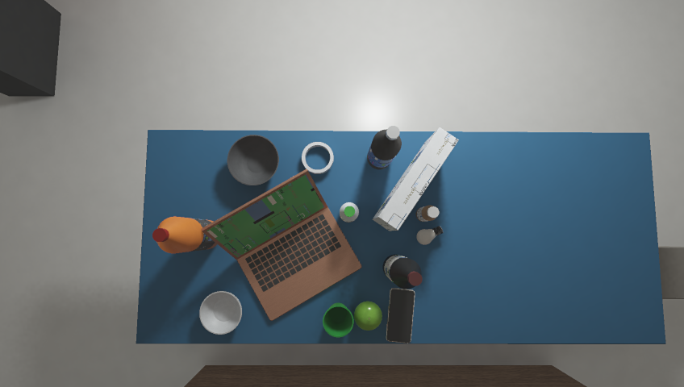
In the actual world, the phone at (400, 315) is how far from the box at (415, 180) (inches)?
Roughly 16.3 inches.
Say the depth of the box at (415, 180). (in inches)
The box at (415, 180) sits about 39.7 inches away.
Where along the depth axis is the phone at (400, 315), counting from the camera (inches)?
44.8 inches or so.
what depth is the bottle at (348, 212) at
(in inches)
About 41.9 inches from the camera.
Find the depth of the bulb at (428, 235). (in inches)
Maybe 44.4 inches.
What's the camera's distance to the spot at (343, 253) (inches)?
It's roughly 45.4 inches from the lens.
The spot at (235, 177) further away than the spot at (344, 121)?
no
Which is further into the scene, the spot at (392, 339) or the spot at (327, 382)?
The more distant is the spot at (327, 382).
